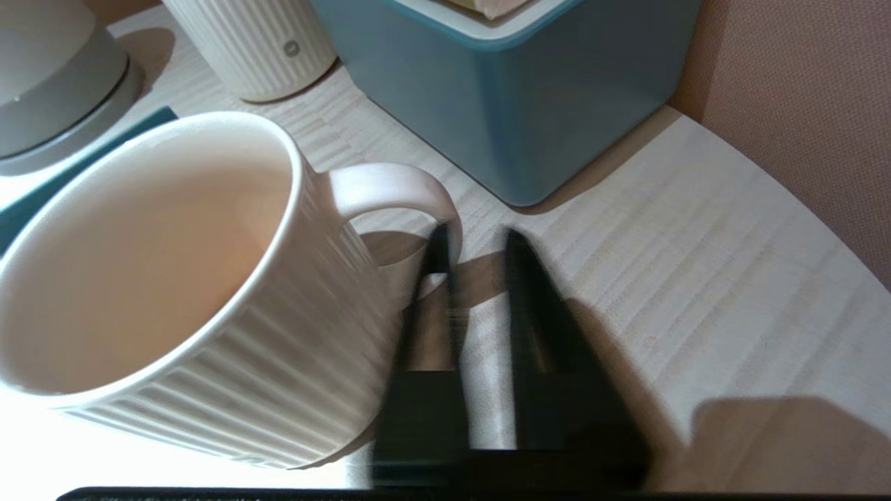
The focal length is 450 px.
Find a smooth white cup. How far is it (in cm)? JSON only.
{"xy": [199, 308], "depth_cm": 17.0}
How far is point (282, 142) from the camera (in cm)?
11.8
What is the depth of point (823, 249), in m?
0.168
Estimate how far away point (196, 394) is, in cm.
9.8
